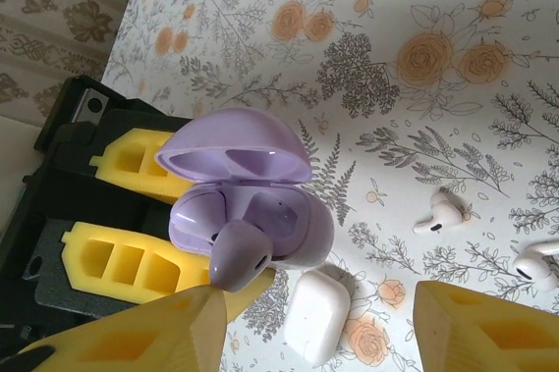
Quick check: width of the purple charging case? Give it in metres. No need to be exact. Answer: 0.04 metres
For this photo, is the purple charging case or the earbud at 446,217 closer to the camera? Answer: The purple charging case
